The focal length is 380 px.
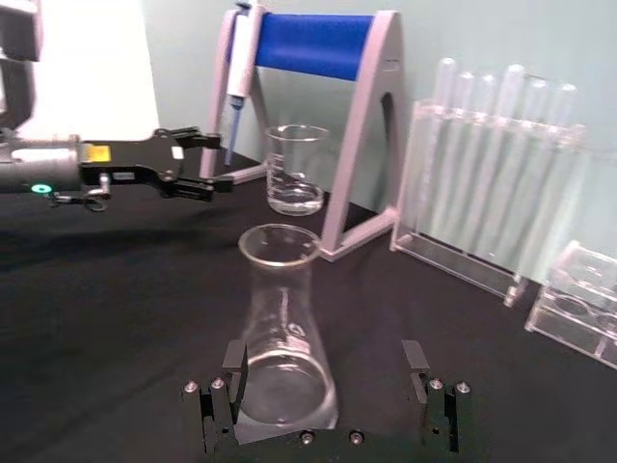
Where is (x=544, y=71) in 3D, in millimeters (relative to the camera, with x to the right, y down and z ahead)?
(235, -158, 371)

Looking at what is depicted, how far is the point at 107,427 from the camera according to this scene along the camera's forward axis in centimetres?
26.4

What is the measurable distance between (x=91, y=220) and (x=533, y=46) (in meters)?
0.57

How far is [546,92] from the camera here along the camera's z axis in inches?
13.04

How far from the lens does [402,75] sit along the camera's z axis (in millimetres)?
424

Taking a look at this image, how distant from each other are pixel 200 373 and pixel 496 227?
36.8cm

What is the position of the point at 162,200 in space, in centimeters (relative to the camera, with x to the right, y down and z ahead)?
(-22.3, -4.9, 58.9)

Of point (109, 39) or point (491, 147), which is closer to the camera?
point (491, 147)

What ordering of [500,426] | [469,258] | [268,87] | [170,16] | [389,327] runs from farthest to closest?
[170,16], [268,87], [469,258], [389,327], [500,426]

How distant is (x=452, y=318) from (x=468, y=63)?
0.923 ft

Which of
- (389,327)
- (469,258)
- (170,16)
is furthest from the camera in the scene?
(170,16)

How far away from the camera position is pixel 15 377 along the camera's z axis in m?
0.30

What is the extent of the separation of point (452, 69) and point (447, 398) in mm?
351

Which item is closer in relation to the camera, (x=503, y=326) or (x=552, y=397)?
(x=552, y=397)

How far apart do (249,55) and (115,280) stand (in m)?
0.33

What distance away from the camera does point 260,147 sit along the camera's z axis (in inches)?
29.51

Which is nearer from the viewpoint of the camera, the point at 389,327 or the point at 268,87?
the point at 389,327

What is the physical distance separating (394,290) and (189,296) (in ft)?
0.72

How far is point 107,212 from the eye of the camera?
54.6cm

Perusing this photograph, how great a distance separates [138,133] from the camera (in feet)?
3.48

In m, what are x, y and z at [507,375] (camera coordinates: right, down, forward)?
(0.170, 0.122, 0.318)

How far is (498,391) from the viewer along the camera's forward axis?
0.30 meters

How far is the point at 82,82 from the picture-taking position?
91.6 cm
